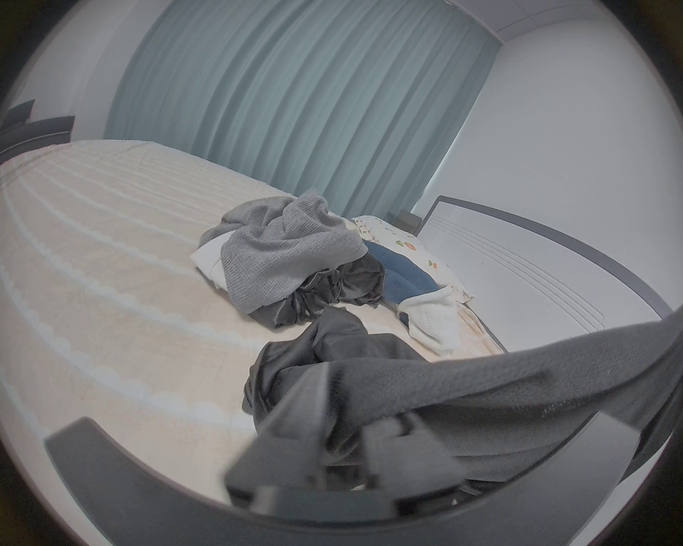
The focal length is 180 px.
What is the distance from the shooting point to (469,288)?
2.201 ft

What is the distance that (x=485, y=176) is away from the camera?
0.789 meters

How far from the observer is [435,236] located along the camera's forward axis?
1.004 meters

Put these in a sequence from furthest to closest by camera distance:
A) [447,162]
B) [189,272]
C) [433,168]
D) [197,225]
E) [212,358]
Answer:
[433,168]
[447,162]
[197,225]
[189,272]
[212,358]

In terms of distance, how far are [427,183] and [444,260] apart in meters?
0.862

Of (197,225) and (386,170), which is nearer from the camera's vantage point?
(197,225)

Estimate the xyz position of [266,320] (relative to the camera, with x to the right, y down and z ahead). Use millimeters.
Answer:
(-80, 52, 191)

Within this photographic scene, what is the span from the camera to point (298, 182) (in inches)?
50.12

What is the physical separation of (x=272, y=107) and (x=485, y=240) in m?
1.550

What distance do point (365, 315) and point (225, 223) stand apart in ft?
0.978

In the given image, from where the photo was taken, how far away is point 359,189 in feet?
4.494

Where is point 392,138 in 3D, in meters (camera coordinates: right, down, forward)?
(0.392, -1.013, 1.177)

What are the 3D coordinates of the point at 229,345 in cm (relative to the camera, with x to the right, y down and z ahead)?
(-10.5, 6.9, 15.4)

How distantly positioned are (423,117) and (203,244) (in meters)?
1.686

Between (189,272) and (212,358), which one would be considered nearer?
(212,358)

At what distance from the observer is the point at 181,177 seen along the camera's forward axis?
1.442 ft

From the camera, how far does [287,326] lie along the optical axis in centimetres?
21.3

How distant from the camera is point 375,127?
1.113 m

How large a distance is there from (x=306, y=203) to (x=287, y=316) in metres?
0.146

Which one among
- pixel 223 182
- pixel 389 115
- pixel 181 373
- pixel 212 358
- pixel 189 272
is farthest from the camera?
pixel 389 115

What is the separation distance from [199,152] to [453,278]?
187.8 cm

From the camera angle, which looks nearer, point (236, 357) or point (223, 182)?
point (236, 357)

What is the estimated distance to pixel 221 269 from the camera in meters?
0.181
